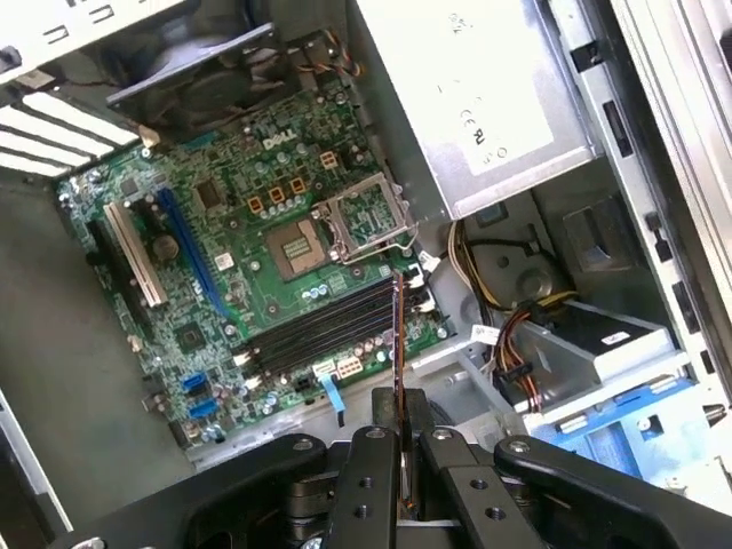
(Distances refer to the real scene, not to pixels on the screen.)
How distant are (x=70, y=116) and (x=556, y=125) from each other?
0.285 meters

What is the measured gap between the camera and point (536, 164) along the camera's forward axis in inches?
8.64

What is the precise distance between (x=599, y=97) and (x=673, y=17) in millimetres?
40

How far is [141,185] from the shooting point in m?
0.360

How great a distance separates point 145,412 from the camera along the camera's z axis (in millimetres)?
358

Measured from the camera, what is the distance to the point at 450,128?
8.57 inches

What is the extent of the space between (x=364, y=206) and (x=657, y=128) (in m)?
0.208

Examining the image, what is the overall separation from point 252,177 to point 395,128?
143 mm

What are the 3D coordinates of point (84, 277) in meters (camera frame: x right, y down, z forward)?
(-0.225, -0.002, 0.356)

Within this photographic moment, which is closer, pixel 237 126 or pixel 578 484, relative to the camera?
pixel 578 484

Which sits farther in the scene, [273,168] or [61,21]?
[273,168]

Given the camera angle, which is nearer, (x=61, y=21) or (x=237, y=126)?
(x=61, y=21)

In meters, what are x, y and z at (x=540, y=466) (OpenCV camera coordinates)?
(0.039, 0.042, 0.100)

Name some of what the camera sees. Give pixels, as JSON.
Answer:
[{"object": "ram", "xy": [397, 332]}]

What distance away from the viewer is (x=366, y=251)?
364 mm

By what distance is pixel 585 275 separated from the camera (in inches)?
13.07

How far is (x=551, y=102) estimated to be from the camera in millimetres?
217

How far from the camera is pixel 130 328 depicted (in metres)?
0.371
